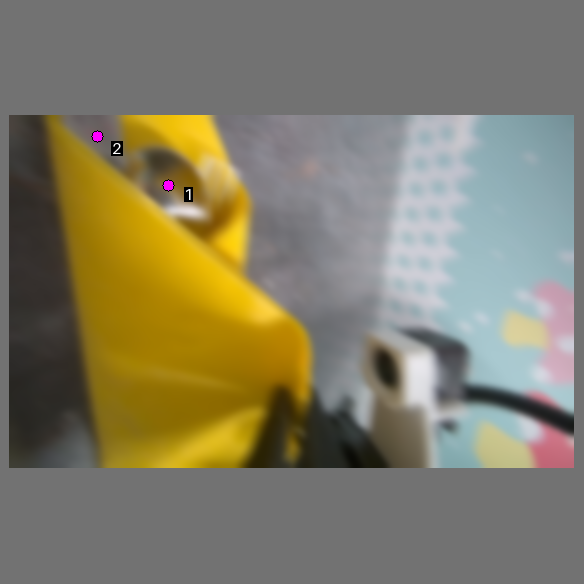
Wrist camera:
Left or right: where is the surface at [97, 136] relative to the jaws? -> left
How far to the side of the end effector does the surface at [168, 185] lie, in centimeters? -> 4.8 to the left
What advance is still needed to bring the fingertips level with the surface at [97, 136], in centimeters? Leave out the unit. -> 2.2
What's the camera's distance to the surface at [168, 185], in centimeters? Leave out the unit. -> 7.5
